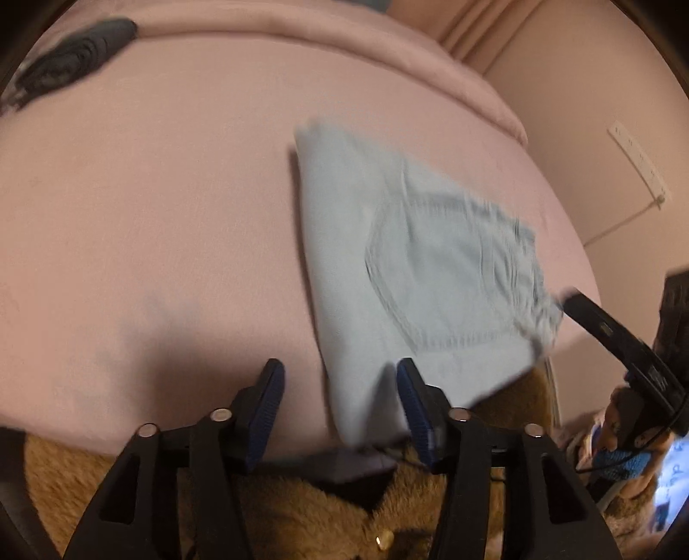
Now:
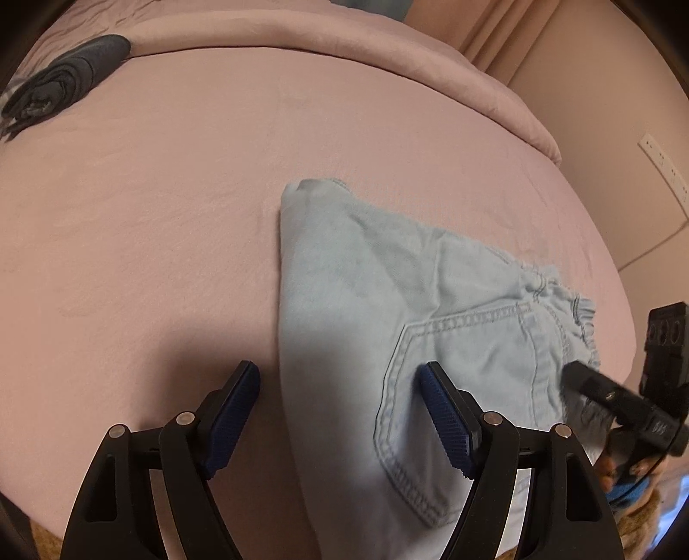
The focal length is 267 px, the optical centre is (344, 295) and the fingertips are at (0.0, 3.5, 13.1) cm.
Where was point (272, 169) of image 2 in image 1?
[279, 128]
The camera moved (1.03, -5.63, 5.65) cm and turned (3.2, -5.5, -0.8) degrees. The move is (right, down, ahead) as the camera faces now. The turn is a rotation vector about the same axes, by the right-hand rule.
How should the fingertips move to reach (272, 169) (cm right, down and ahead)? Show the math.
In image 1: (279, 128)
Lens distortion: too large to triangulate
Depth ≈ 15.7 cm
Right of the camera ≈ -4.7 cm
Down from the camera ≈ -8.3 cm
Offset = (right, down, depth) - fingertips = (-4.7, -8.3, 15.7) - (0.0, 3.5, 13.1) = (-4.7, -11.8, 2.6) cm
Between the fingers? no
